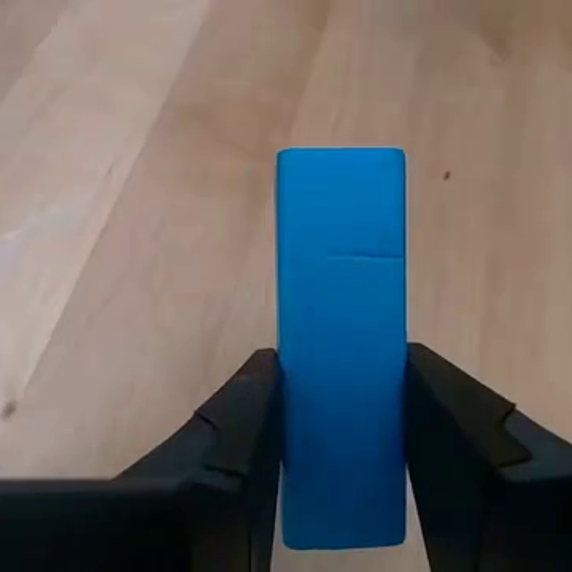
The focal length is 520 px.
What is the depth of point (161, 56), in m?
0.194
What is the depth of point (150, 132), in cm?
18.1
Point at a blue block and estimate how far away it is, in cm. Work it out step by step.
Position in the image: (342, 185)
Edge pixels: (280, 349), (405, 348)
Span in the image = √((405 − 280)² + (349 − 348)²) = 125 px
Actual span ≈ 2.3 cm
Depth = focal length × actual span / span in the image = 520 × 2.3 / 125 = 9.6 cm
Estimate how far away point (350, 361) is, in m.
0.094
